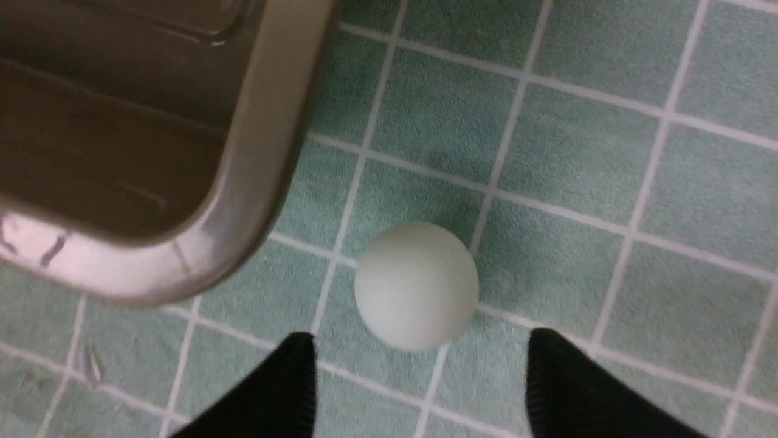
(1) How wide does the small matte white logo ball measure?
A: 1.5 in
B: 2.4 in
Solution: A
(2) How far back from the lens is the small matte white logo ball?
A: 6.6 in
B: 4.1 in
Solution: A
